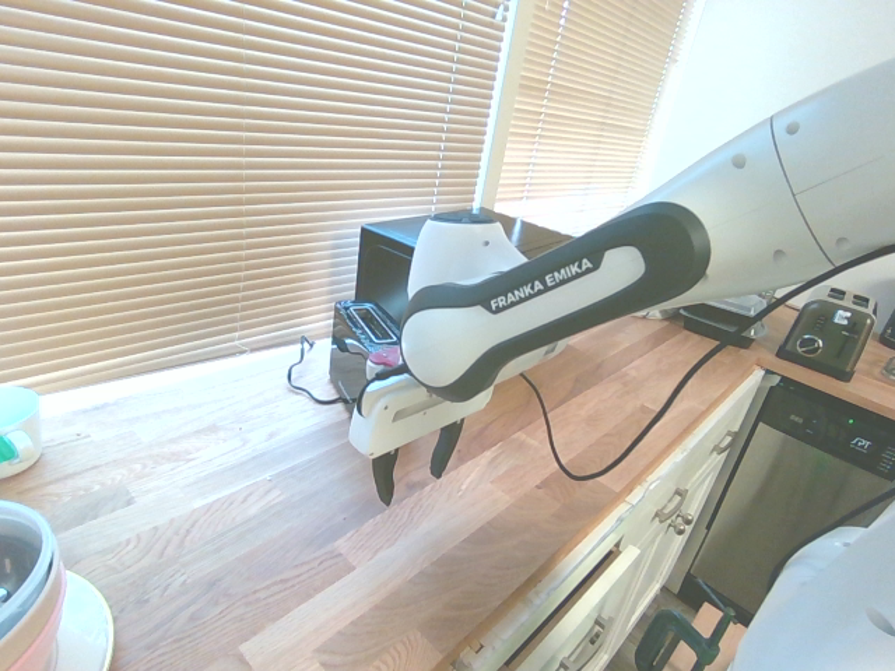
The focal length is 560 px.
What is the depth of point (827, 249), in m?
0.339
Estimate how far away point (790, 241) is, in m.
0.335
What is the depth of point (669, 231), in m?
0.345
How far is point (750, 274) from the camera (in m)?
0.353
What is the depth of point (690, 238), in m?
0.341
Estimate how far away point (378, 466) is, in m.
0.647
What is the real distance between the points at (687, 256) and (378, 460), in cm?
42.1
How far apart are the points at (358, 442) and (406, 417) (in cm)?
5.7
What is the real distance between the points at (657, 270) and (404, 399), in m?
0.315
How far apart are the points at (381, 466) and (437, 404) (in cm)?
9.6
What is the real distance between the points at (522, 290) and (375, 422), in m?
0.245
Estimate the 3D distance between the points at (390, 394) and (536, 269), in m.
0.239
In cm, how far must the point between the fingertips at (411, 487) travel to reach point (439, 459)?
4.9
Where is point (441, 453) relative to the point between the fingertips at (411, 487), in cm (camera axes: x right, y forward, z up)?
3.7, 0.9, 4.0
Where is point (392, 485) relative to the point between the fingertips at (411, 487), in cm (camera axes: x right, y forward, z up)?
-2.0, -5.0, 1.5
